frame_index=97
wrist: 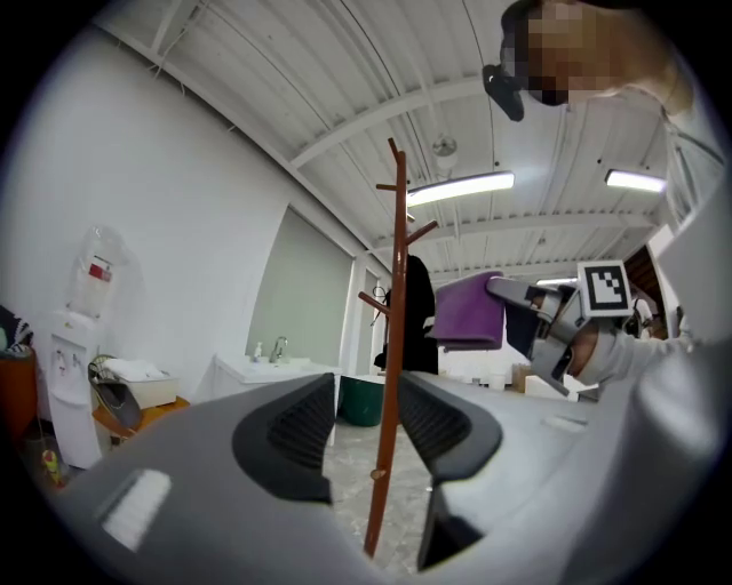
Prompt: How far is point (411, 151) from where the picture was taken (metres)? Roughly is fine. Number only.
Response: 1.4

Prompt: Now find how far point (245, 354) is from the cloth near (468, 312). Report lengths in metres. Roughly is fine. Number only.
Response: 1.6

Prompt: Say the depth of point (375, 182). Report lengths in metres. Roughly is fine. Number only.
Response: 1.8

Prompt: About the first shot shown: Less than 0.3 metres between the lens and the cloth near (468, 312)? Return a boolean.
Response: true

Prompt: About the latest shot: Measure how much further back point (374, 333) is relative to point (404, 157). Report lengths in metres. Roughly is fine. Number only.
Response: 2.9

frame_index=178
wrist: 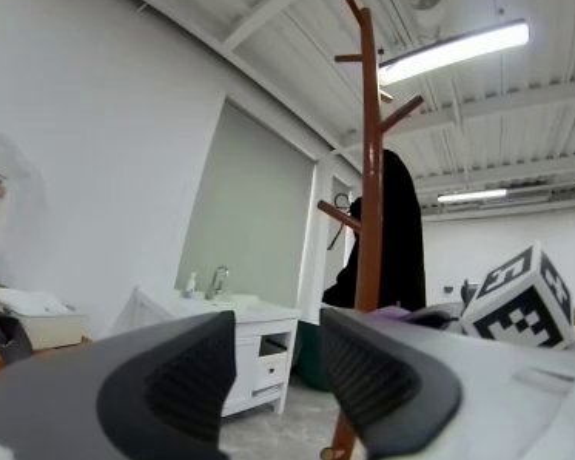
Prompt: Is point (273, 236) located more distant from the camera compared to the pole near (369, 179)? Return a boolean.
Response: true

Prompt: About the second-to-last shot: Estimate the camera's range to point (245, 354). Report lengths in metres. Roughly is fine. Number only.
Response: 1.2

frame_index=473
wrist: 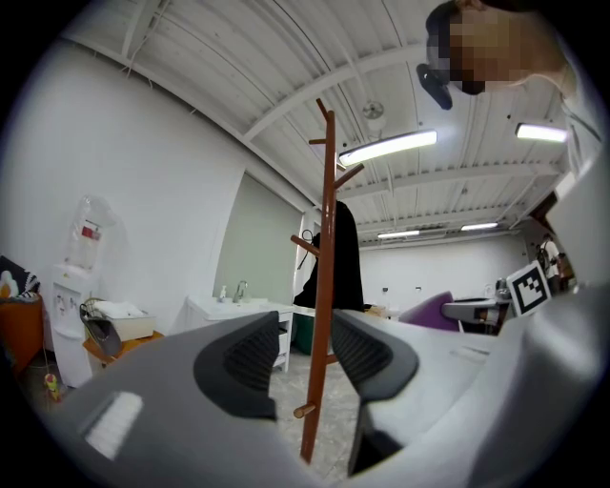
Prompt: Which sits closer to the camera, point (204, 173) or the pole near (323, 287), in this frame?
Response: pole near (323, 287)

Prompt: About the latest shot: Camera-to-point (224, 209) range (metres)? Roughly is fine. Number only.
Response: 1.4

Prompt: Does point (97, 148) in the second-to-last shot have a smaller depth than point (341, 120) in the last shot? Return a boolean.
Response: true

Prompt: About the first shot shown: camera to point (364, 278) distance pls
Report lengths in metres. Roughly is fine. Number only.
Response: 3.0

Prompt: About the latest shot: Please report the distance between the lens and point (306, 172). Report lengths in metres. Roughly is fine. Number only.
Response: 2.3

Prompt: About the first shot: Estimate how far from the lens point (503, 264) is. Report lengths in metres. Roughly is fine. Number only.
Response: 3.2

